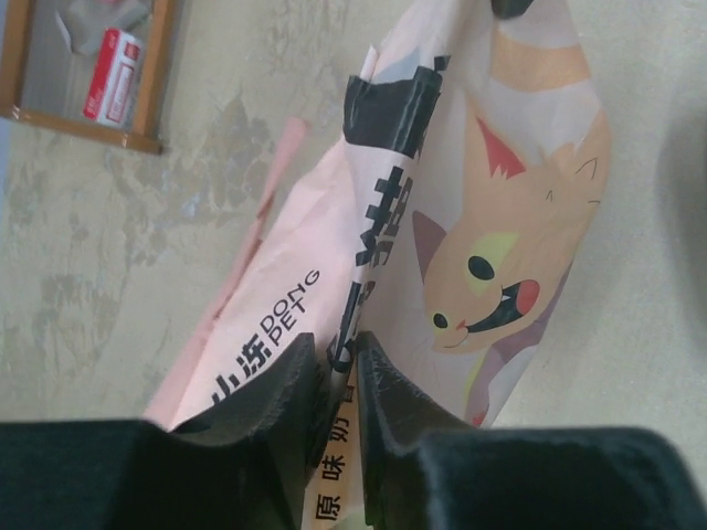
Check whether the distance from the camera to the surface at (276, 432) is below 5 centimeters. True or false?
Answer:
False.
Check whether the distance from the camera to the surface at (240, 359) is below 40 centimeters. True or false?
Answer:
True.
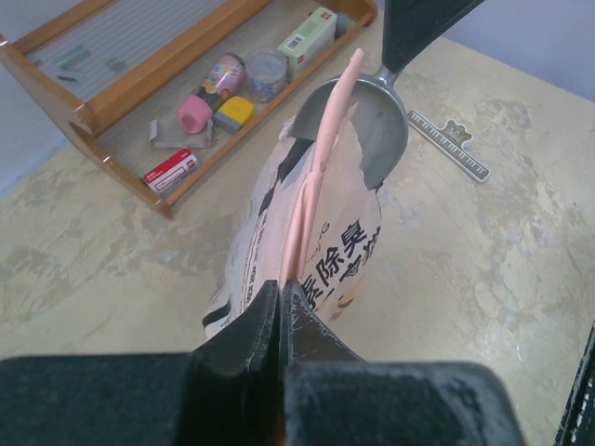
Check whether the distance from the camera to the surface at (216, 119) is below 96 centimeters. True or false?
Answer:
True.
Check whether the distance from the camera to the surface at (569, 270) is below 20 centimeters. True or false?
Answer:
False.
